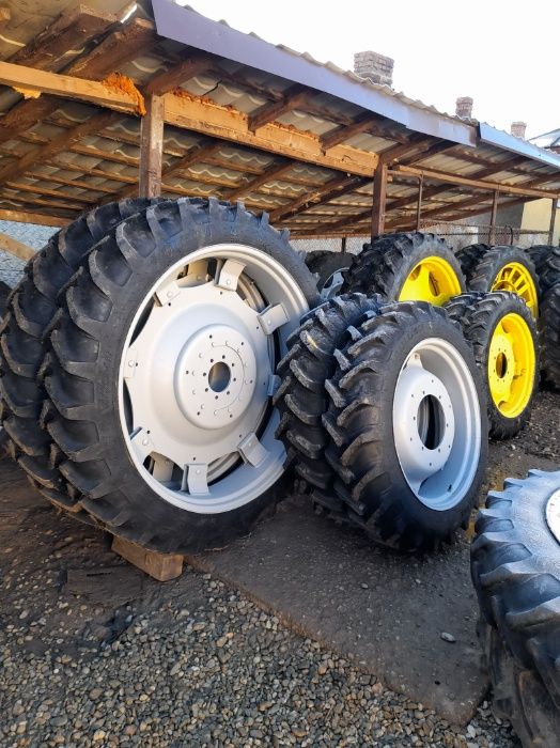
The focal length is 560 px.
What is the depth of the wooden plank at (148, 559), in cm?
287.1
